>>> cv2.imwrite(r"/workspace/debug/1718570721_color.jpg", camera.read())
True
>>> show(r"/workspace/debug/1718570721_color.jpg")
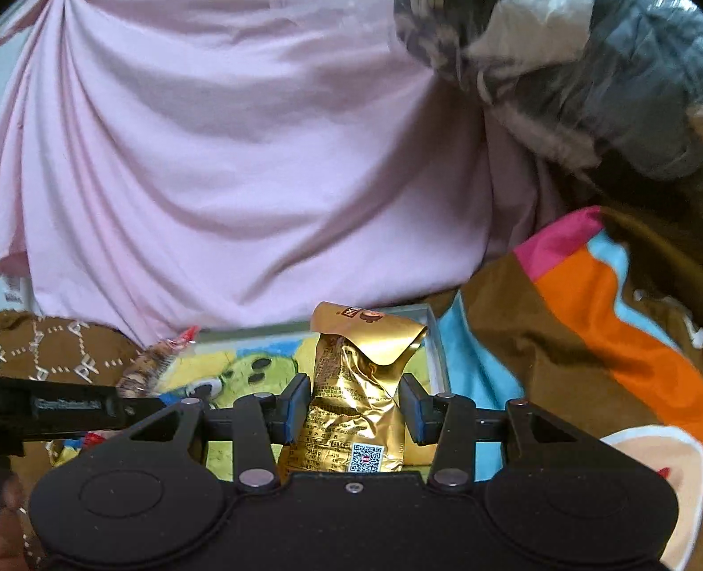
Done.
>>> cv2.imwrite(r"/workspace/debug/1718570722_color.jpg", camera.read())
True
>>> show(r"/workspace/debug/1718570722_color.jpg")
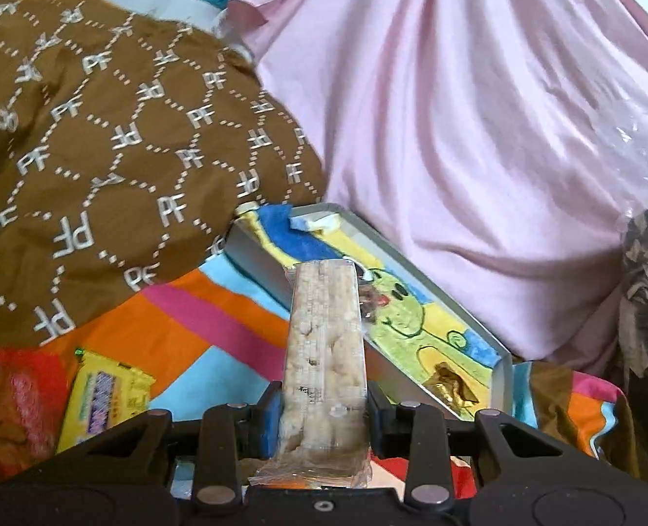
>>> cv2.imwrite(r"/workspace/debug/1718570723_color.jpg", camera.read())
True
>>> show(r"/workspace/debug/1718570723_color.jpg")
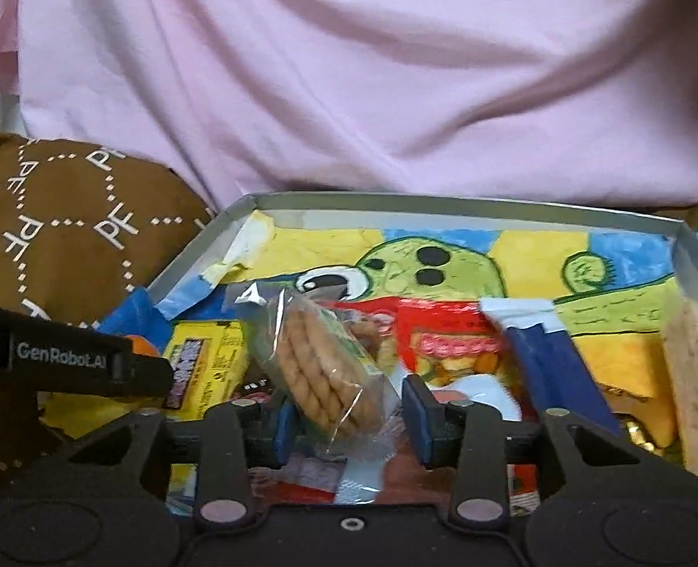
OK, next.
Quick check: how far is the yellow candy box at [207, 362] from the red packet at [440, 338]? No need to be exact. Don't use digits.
thirteen centimetres
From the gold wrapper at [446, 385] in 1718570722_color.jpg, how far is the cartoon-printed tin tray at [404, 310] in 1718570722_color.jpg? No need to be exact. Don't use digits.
fourteen centimetres
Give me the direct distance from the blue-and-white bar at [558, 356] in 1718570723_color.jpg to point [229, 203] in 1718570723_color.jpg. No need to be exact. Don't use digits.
twenty-eight centimetres
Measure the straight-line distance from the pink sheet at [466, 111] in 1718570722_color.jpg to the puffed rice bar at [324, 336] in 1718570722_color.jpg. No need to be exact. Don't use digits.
fifty-four centimetres
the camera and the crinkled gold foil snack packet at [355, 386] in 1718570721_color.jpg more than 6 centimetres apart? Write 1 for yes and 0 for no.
1
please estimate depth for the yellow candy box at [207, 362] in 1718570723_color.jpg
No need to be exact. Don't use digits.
twenty-three centimetres
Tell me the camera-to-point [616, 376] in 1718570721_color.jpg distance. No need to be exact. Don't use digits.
fifteen centimetres
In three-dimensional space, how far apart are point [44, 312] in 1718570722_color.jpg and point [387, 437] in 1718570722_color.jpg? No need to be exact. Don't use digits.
twenty-two centimetres
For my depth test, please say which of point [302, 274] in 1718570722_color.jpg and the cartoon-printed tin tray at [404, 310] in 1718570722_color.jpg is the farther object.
the cartoon-printed tin tray at [404, 310] in 1718570722_color.jpg
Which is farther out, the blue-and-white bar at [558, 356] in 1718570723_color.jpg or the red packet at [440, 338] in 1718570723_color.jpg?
the red packet
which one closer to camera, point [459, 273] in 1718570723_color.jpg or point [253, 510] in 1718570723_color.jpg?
point [253, 510] in 1718570723_color.jpg
